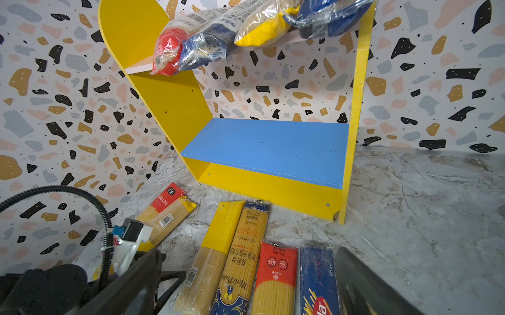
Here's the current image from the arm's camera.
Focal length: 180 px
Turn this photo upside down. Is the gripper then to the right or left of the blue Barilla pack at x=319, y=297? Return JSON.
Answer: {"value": "right"}
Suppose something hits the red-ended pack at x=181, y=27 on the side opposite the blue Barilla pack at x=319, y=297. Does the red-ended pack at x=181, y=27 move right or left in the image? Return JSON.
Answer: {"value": "right"}
